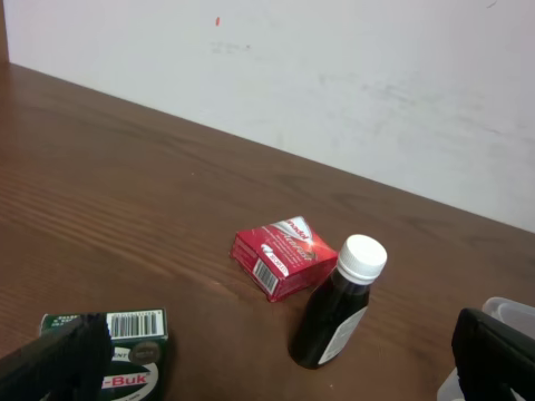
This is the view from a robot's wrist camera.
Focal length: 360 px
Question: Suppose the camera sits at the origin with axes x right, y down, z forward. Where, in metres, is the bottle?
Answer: (0.044, 0.075, 0.256)

